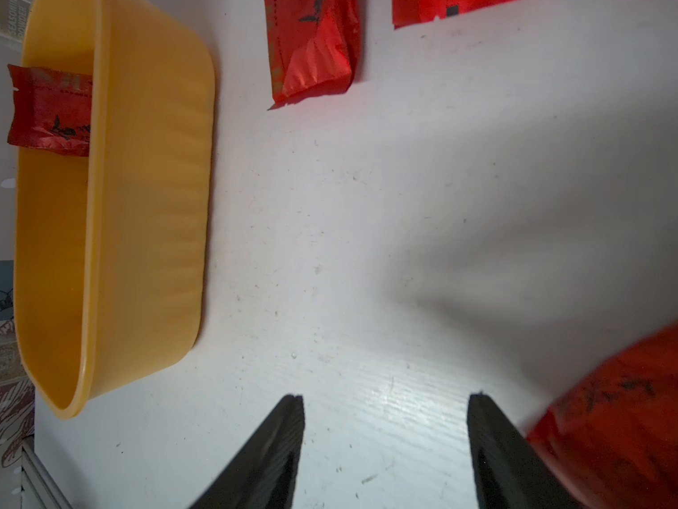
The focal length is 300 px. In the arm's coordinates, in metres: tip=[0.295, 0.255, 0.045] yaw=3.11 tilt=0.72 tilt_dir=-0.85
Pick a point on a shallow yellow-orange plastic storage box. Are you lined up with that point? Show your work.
Shallow yellow-orange plastic storage box: pixel (111, 210)
Spot straight below the gripper: (428, 371)
Error right in the picture ≈ -0.142 m
Error up in the picture ≈ 0.065 m
Picture right, in the arm's axes = (cos(yaw), sin(yaw)) = (cos(3.11), sin(3.11)) = (-1.000, 0.032)
Picture up, in the arm's axes = (-sin(yaw), cos(yaw)) = (-0.032, -1.000)
Move = error right * picture right + error up * picture up = -0.142 * (-1.000, 0.032) + 0.065 * (-0.032, -1.000) = (0.140, -0.070) m
Goal = tip + move = (0.295, 0.255) + (0.140, -0.070) = (0.435, 0.185) m
Length of the move = sqrt(0.140^2 + (-0.070)^2) = 0.157 m
Lined up (within 0.02 m)? 0.157 >= 0.02, so no
